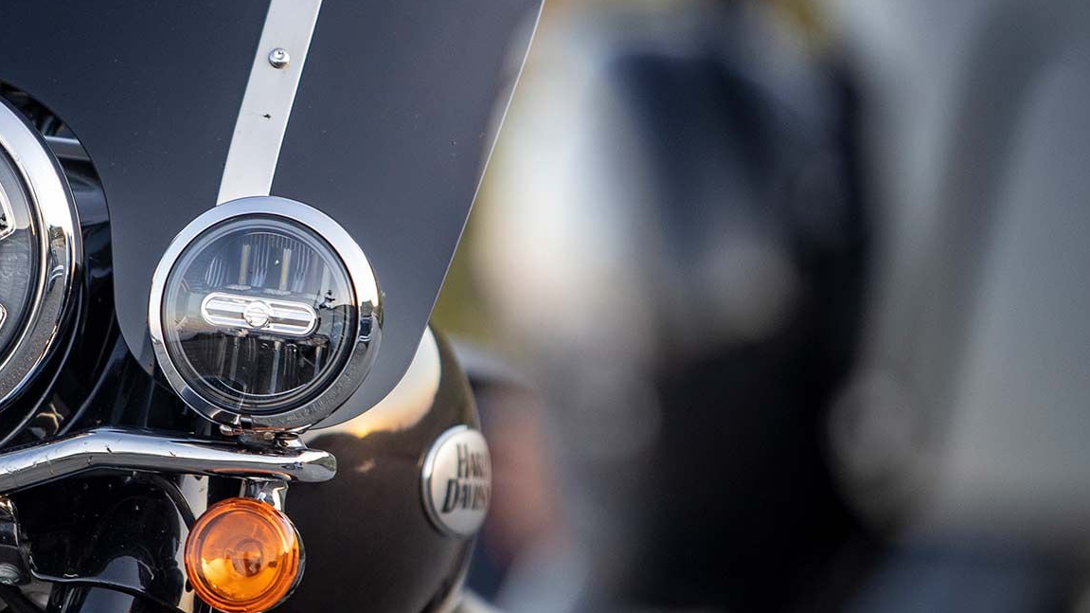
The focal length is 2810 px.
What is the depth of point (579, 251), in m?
1.024
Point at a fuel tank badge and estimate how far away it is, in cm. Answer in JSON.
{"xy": [456, 480], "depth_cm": 149.6}
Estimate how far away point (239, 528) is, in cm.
126.7
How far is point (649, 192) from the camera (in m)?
1.009
